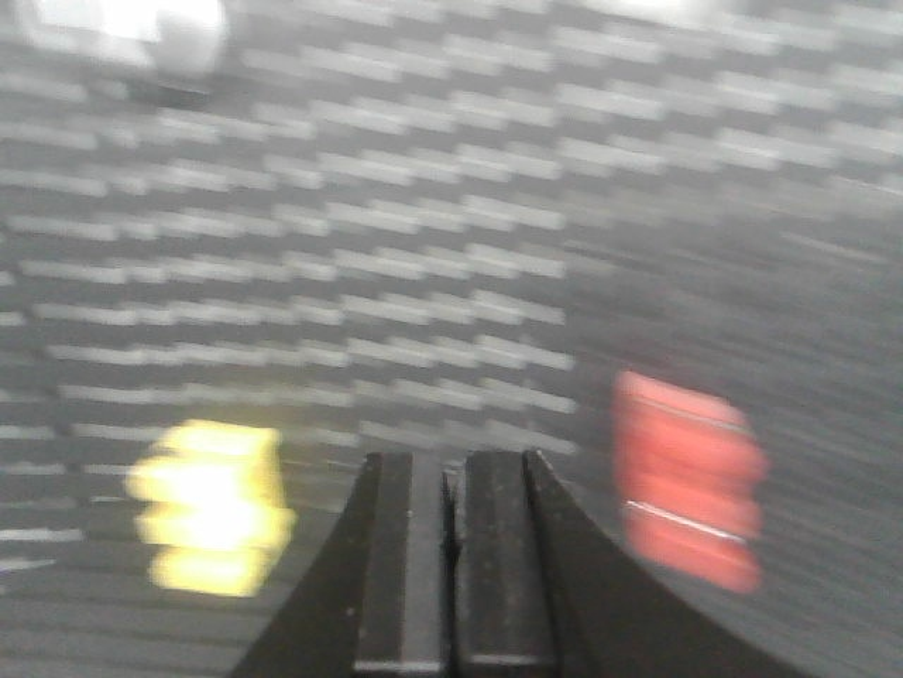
Give your best guess for how wide the red switch at [687, 482] is.
(1) 13.0 cm
(2) 4.7 cm
(3) 7.8 cm
(4) 21.6 cm
2
Estimate the true distance between the red switch at [687, 482] and the yellow switch at [213, 506].
(1) 1.6 cm
(2) 7.3 cm
(3) 3.4 cm
(4) 15.8 cm
4
